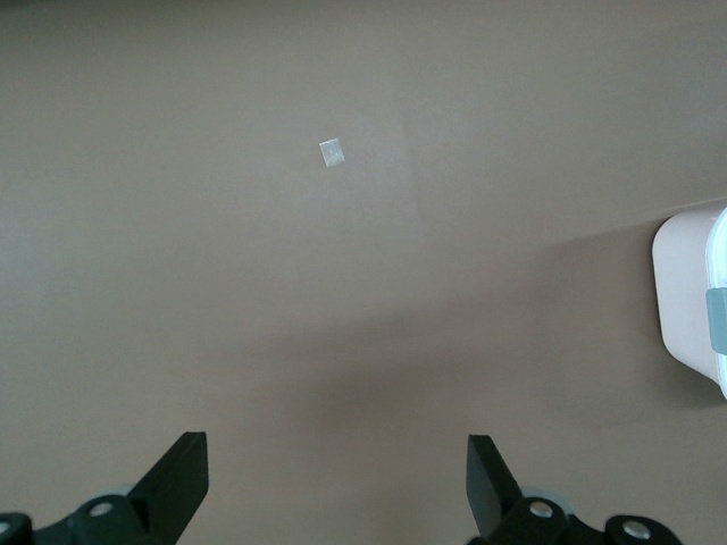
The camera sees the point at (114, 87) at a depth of 524 mm.
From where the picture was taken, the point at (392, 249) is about 547 mm away.
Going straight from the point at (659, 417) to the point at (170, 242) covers 668 mm.
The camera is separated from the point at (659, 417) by 572 mm.
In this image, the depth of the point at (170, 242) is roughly 547 mm.
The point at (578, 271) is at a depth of 549 mm.
